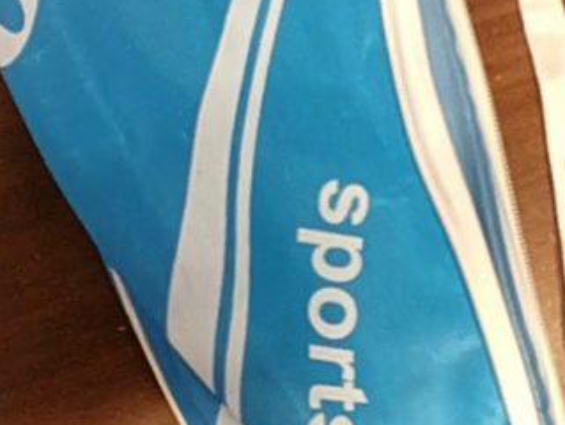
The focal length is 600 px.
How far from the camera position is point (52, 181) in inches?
6.86

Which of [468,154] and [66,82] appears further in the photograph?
[468,154]

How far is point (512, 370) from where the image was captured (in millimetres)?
159

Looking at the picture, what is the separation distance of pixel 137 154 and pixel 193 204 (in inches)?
0.76

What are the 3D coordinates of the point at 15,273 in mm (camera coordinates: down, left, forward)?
(19, 82, 171)

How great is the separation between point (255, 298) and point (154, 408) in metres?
0.06

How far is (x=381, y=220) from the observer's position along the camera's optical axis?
0.542 feet

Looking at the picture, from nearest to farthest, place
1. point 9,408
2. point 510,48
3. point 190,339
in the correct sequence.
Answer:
point 190,339
point 9,408
point 510,48

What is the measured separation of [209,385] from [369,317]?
4.6 cm

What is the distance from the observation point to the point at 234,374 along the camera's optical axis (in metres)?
0.14

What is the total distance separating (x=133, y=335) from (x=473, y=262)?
104 mm

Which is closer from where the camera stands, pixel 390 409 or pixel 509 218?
pixel 390 409

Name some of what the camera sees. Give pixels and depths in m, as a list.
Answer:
- racket bag (243, 89): 0.162 m

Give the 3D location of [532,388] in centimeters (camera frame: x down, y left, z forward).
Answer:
(5.4, -7.4, 16.3)

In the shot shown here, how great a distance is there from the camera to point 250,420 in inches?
5.64

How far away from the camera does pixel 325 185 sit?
164 mm

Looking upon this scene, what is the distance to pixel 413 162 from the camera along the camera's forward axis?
173mm

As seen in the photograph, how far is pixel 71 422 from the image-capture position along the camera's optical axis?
0.17m
